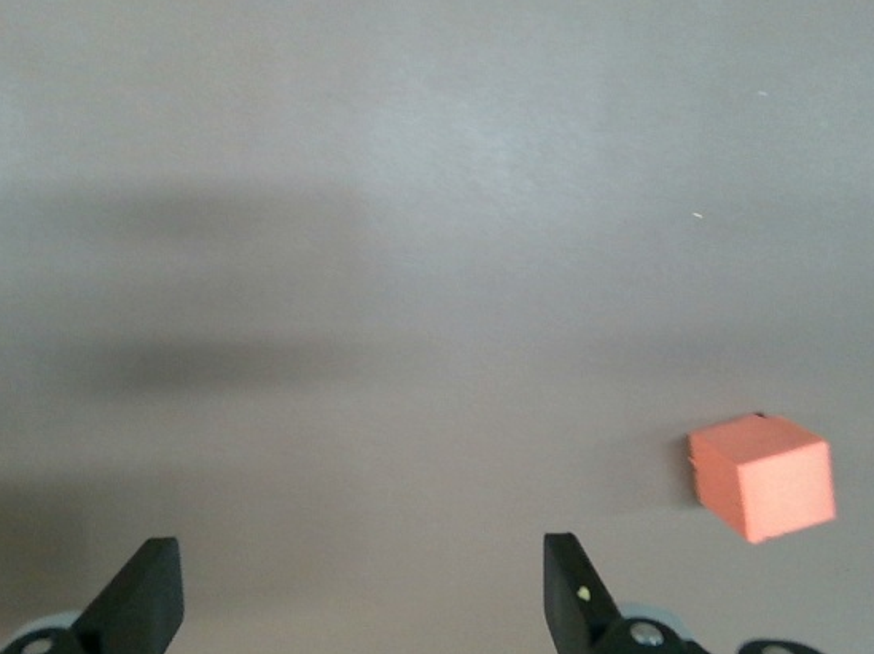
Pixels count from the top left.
Tell me the sideways offset of the orange block @ (763, 471) relative to the end effector. (Unit: centimeters)
24.5 centimetres right.

How far back from the lens is the orange block @ (763, 471) in centimeters?
39.5 centimetres.

